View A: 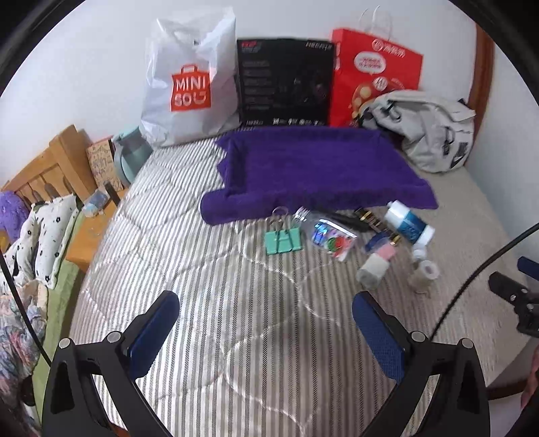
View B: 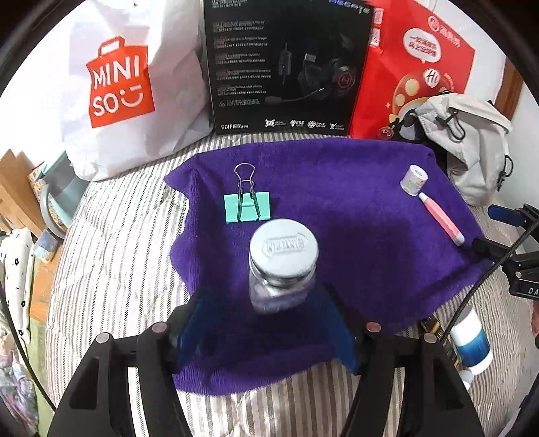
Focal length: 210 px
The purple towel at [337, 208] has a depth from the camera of 0.205 metres.
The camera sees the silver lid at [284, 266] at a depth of 0.087 metres.
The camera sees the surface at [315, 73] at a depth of 0.206 metres.
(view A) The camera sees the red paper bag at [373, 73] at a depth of 0.306 metres.
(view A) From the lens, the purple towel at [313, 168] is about 0.345 metres away.
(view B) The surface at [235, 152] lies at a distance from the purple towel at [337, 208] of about 0.122 metres.
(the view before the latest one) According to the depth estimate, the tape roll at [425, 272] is 0.183 metres from the camera.
